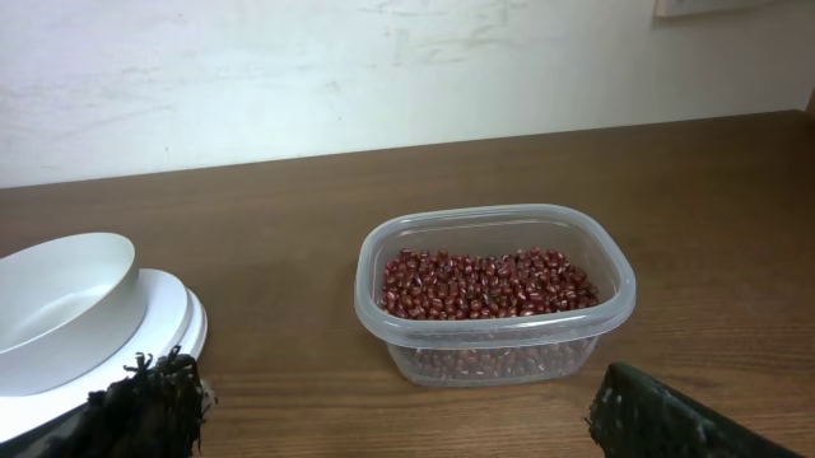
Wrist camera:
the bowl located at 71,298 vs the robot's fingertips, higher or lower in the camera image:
higher
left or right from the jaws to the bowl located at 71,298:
left
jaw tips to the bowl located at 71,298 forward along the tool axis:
18.9 cm
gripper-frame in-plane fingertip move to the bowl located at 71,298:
25.5 cm left and 10.8 cm down
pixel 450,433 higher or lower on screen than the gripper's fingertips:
lower
